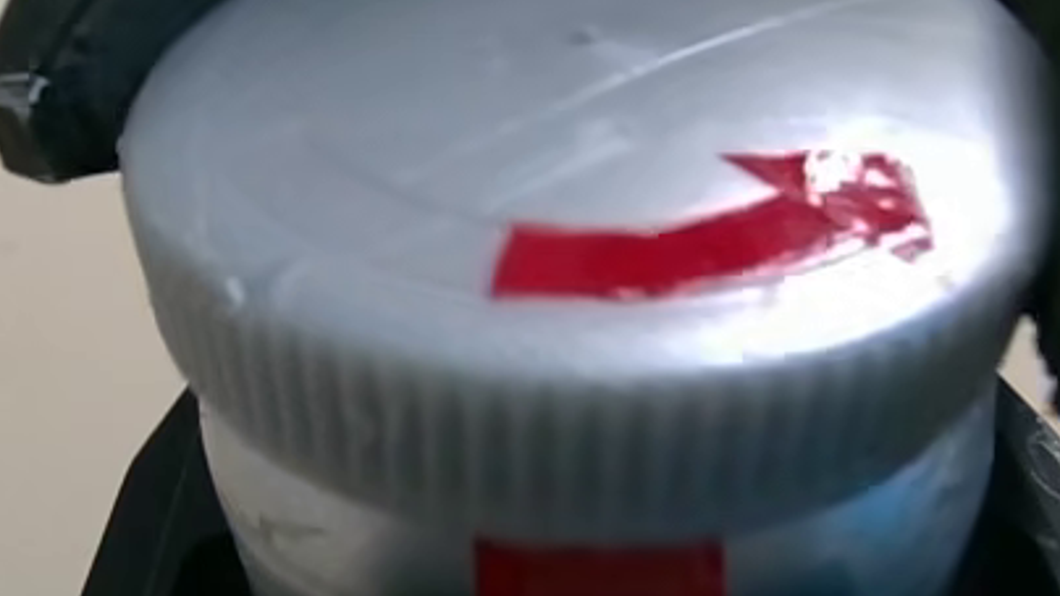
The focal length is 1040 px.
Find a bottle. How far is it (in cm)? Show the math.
Pixel: (575, 557)
Endpoints: (148, 284), (1035, 264)
Apparent size = sqrt((1035 - 148)**2 + (284 - 264)**2) = 887 px
Real size ~ 5.3 cm
Depth = focal length * real size / apparent size = 1040 * 5.3 / 887 = 6.2 cm
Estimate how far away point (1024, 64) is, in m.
0.071
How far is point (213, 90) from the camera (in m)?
0.073
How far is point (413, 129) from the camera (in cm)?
6.7
